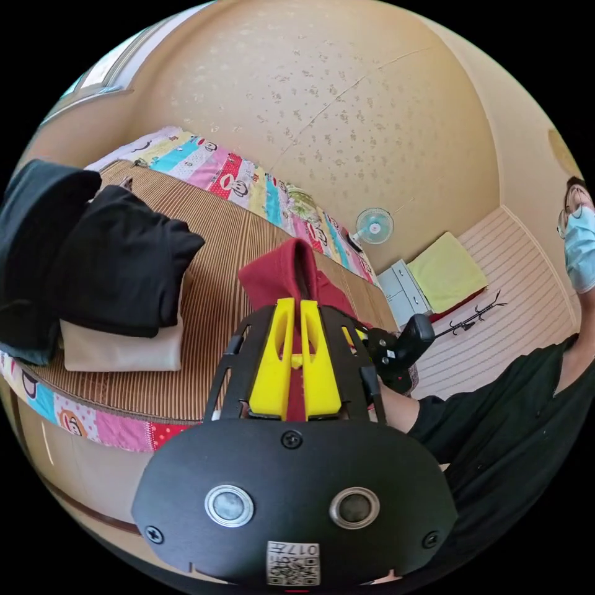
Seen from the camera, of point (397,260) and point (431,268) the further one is point (397,260).
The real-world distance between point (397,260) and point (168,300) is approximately 2.97 m.
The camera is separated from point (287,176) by 1.32 m.
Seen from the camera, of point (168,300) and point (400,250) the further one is point (400,250).
